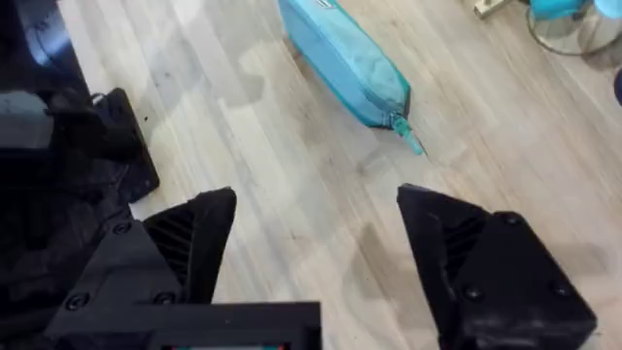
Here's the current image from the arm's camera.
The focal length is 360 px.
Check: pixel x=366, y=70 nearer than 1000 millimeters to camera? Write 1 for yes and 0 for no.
1

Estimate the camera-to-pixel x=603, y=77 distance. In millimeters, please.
The camera is 404 millimeters from pixel x=603, y=77.

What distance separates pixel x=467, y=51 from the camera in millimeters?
Pixel x=467, y=51 sits about 454 millimeters away.

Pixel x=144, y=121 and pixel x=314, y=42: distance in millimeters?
About 342 millimeters.

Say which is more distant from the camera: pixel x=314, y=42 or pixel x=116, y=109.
It would be pixel x=116, y=109.

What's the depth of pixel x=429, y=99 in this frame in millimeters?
462 millimeters.

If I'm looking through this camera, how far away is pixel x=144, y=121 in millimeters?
It's 606 millimeters away.

